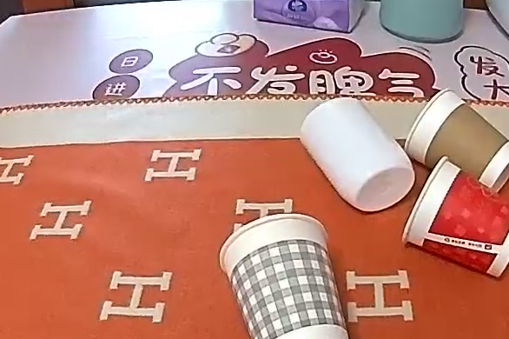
Operator: Measuring in pixels up from the bottom edge of the photo, is the red cup at 466,220 at a lesser height than the white cup at 357,153?
Robot: Yes.
Operator: To set a sponge in the opposite half of the image from the red cup at 466,220, should the robot put it in the left or right half?
Robot: Left.
Operator: For someone standing behind the camera and looking the same way, is the orange cloth at 47,283 to their right or left?
Robot: Left.
Operator: With the least rotation, the arm should get the white cup at 357,153 off the edge of the image. Should the camera yaw right or left?
Robot: Left.
Operator: If you edit the photo so the red cup at 466,220 and the grey checked paper cup at 287,296 trade places, would the red cup at 466,220 then be on the right or left of the grey checked paper cup at 287,296?
Robot: Left.
